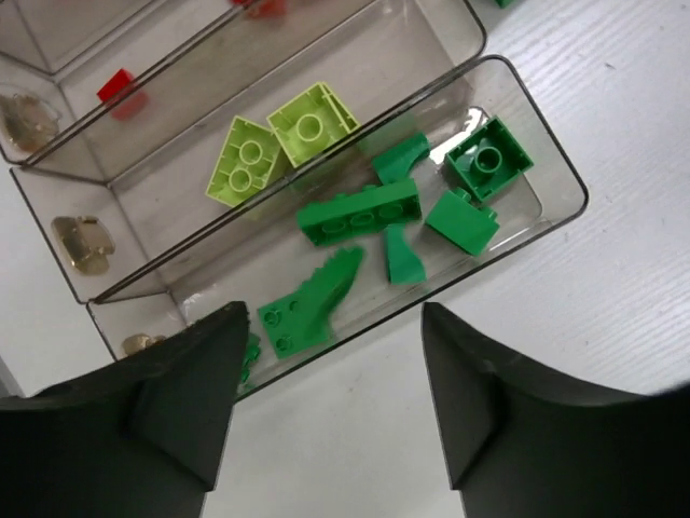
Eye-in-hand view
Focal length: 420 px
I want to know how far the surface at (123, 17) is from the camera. Depth: 0.266 m.
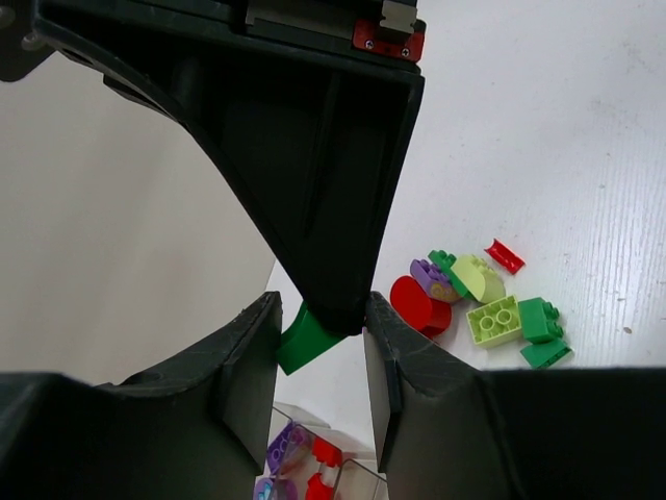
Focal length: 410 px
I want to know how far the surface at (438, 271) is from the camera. Depth: 0.396 m.
